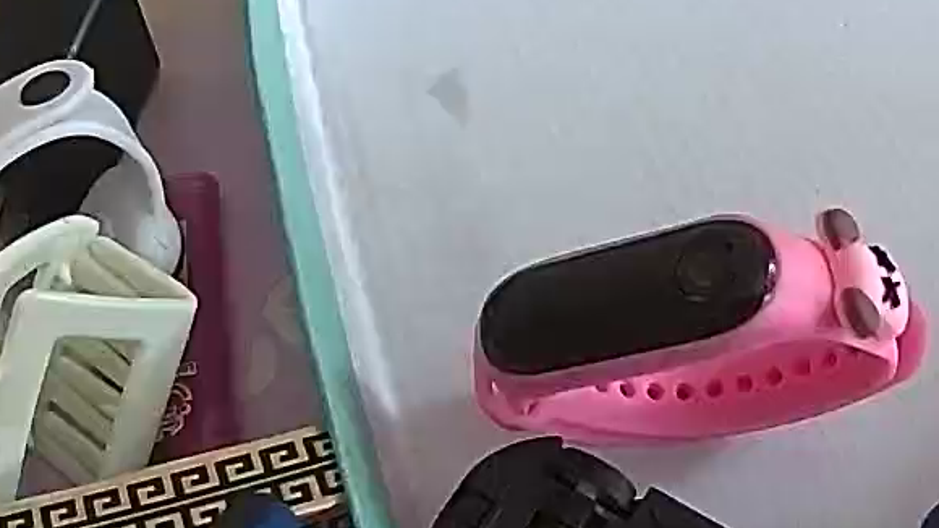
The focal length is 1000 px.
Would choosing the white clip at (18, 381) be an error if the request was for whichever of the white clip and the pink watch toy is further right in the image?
yes

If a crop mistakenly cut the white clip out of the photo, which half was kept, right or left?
right

